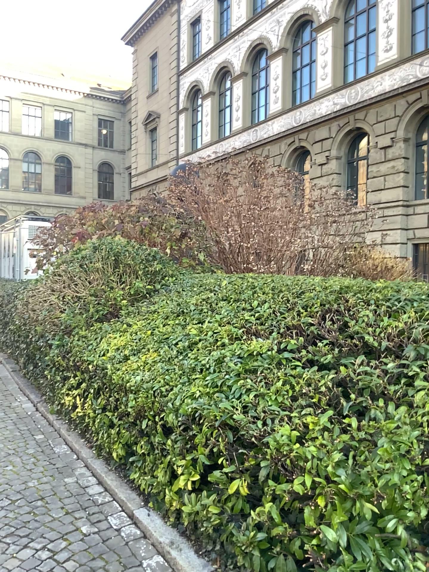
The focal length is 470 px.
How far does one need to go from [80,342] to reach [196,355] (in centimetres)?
189

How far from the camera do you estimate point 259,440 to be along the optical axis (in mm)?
2459

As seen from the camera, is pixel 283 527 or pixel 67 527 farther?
pixel 67 527

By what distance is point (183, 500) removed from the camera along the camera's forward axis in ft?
9.23

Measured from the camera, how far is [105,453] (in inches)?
155

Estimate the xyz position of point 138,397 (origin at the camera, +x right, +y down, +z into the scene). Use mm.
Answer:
(-544, 855, 3439)

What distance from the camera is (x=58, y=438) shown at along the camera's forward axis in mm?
4492

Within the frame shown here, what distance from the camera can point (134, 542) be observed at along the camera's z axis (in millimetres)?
2807

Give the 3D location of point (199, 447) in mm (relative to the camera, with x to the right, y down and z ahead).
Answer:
(-85, 960, 2725)

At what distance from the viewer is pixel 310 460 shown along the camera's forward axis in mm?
2084

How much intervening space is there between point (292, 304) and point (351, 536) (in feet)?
6.57

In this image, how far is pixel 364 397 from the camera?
7.64 feet

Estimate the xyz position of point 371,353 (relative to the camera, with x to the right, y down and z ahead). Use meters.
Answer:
(0.88, 0.41, 2.64)

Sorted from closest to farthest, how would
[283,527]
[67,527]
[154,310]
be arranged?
[283,527]
[67,527]
[154,310]

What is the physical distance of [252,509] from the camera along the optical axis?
2.37 metres

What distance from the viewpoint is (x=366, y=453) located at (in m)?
1.95

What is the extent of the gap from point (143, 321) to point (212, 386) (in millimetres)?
1786

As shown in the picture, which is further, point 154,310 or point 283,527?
point 154,310

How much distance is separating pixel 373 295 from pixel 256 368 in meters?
1.02

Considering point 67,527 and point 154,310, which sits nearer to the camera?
point 67,527

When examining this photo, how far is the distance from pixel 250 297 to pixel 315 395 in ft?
5.78

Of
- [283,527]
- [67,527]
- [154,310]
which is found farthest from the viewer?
[154,310]

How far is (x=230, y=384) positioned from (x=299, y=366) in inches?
17.2
